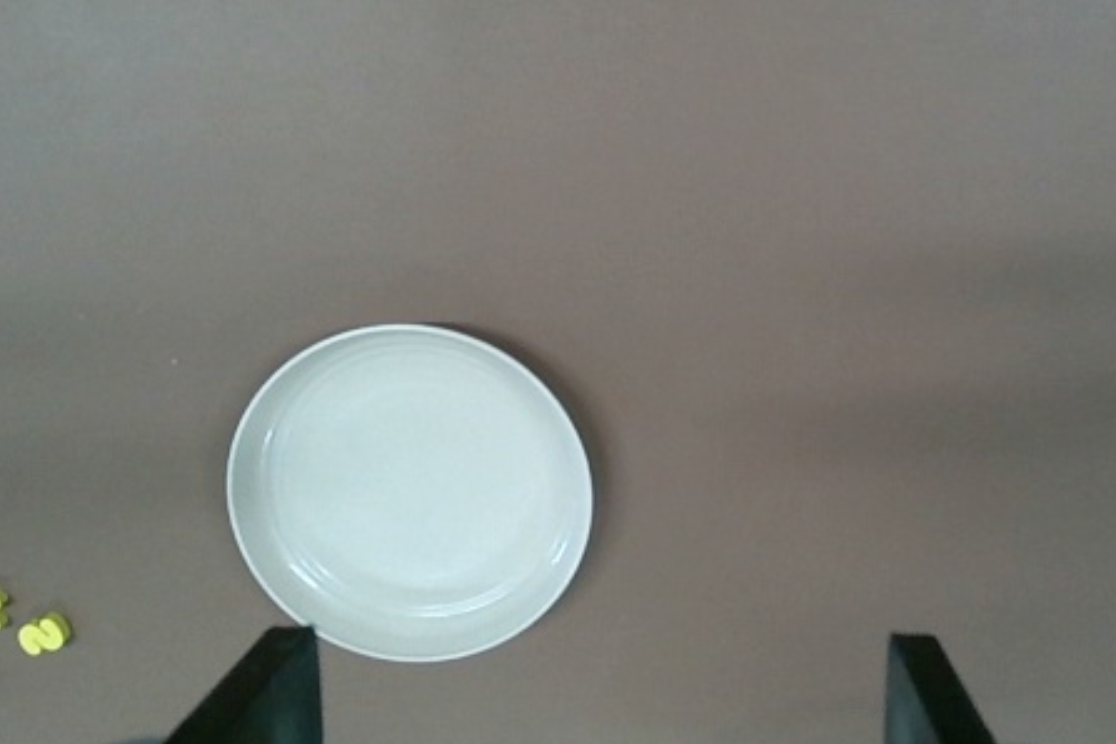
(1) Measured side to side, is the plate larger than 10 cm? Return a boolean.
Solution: True
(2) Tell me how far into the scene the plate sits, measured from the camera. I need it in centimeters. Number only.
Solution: 55
